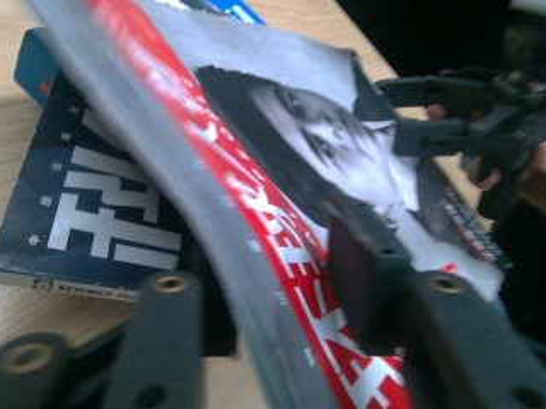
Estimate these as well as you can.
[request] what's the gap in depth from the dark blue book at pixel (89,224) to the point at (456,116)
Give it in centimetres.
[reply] 18.7 centimetres
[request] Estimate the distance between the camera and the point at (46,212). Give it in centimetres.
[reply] 10.6 centimetres
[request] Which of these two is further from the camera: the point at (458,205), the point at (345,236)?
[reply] the point at (458,205)
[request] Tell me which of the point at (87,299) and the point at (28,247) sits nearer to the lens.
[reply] the point at (28,247)
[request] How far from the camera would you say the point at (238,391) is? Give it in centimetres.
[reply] 17.2 centimetres
